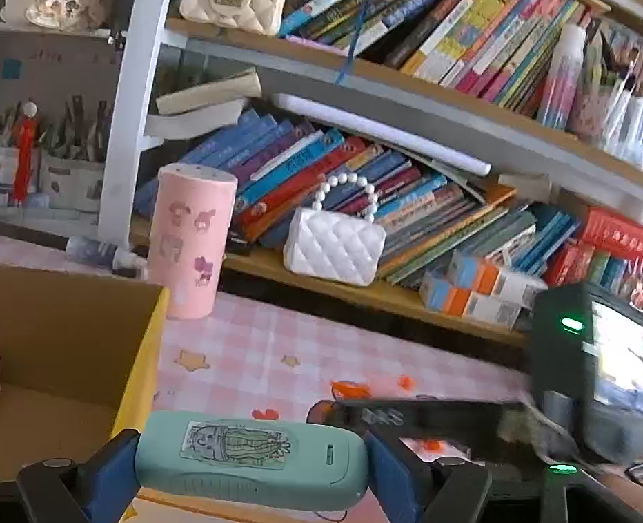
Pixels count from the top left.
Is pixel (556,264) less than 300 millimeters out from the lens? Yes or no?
no
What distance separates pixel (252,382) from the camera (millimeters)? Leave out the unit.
484
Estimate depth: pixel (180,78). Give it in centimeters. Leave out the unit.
70
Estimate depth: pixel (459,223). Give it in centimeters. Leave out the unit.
72
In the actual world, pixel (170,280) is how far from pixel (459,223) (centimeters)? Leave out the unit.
41
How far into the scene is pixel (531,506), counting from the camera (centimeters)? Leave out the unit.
8
